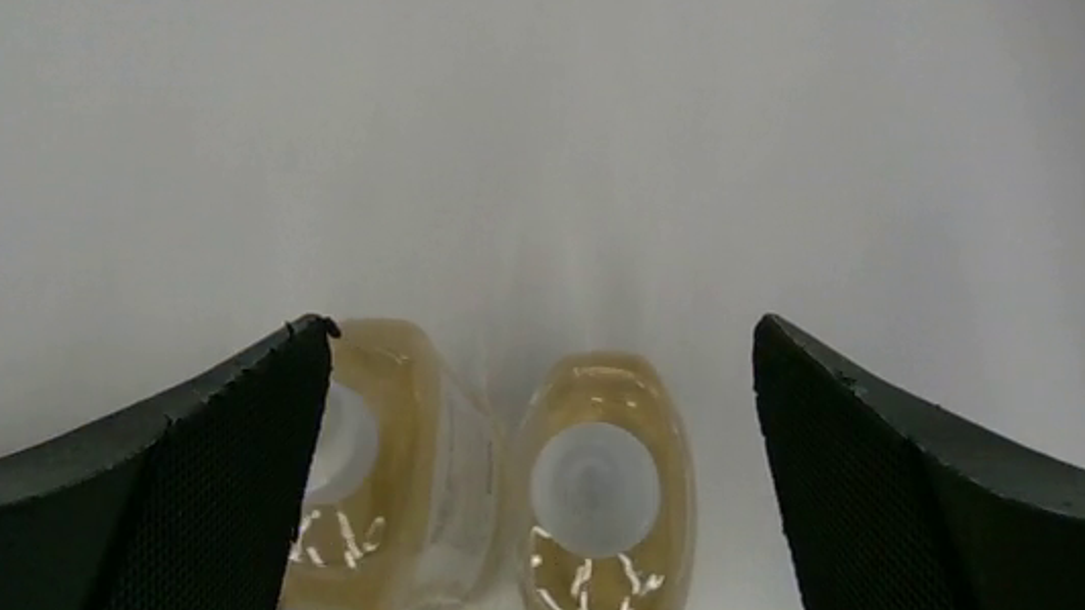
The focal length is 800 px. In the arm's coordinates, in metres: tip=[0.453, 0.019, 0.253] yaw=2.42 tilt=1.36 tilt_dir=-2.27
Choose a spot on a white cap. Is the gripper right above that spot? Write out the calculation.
White cap: pixel (596, 492)
Going straight down, the gripper lands at: (602, 511)
Offset right in the image ≈ 0.007 m
Offset up in the image ≈ -0.022 m, ignoring height (the point only appears above the landing spot because of the viewpoint)
Image right, in the arm's axes = (cos(yaw), sin(yaw)) = (cos(2.42), sin(2.42)) = (-0.751, 0.661)
Image up, in the arm's axes = (-sin(yaw), cos(yaw)) = (-0.661, -0.751)
Move = offset right × image right + offset up × image up = 0.007 × (-0.751, 0.661) + (-0.022) × (-0.661, -0.751) = (0.009, 0.021) m
New position = tip + move = (0.453, 0.019) + (0.009, 0.021) = (0.462, 0.040) m
Length of the move = √(0.009² + 0.021²) = 0.023 m
Lined up (within 0.02 m)? 0.023 ≥ 0.02, so no
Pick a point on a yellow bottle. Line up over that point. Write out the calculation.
Yellow bottle: pixel (402, 492)
Going straight down, the gripper lands at: (602, 511)
Offset right in the image ≈ -0.048 m
Offset up in the image ≈ -0.015 m, ignoring height (the point only appears above the landing spot because of the viewpoint)
Image right, in the arm's axes = (cos(yaw), sin(yaw)) = (cos(2.42), sin(2.42)) = (-0.751, 0.661)
Image up, in the arm's axes = (-sin(yaw), cos(yaw)) = (-0.661, -0.751)
Move = offset right × image right + offset up × image up = -0.048 × (-0.751, 0.661) + (-0.015) × (-0.661, -0.751) = (0.046, -0.020) m
New position = tip + move = (0.453, 0.019) + (0.046, -0.020) = (0.499, -0.001) m
Length of the move = √(0.046² + (-0.020)²) = 0.050 m
Already lined up (within 0.02 m)? 0.050 ≥ 0.02, so no
